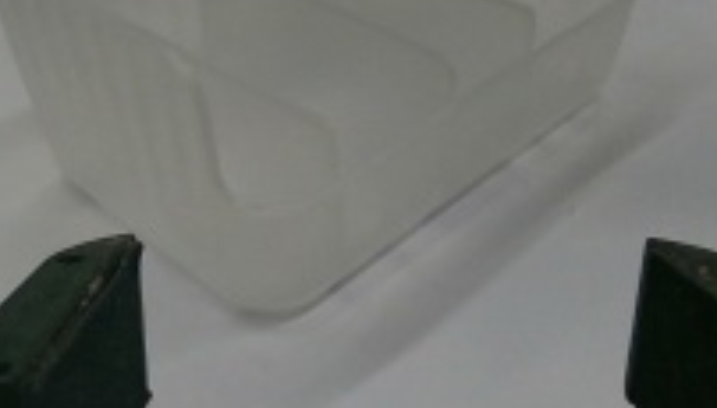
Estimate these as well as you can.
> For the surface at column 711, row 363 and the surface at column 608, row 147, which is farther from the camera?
the surface at column 608, row 147
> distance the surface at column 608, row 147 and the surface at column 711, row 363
about 9.8 inches
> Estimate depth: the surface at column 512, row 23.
about 11.0 inches
